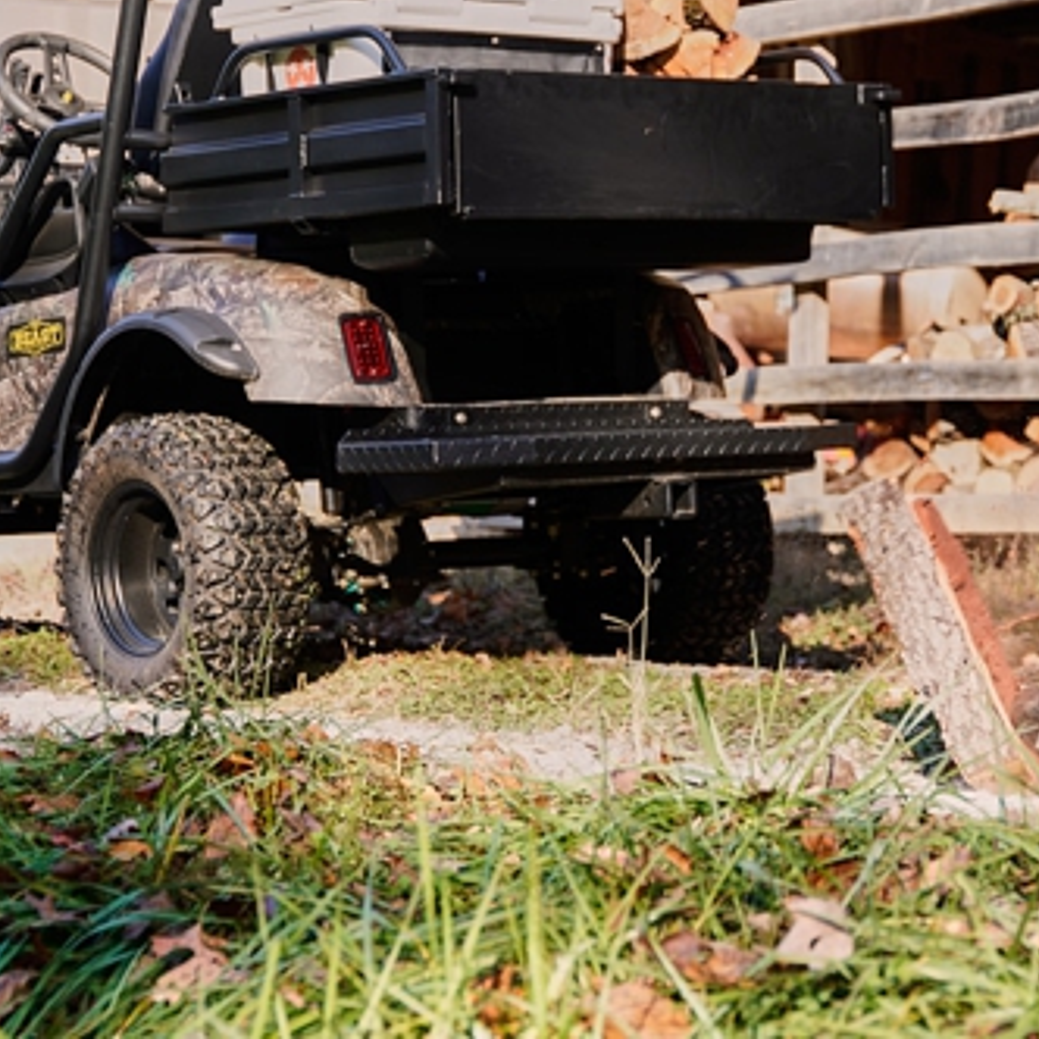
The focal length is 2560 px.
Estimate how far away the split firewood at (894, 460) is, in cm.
1014.8
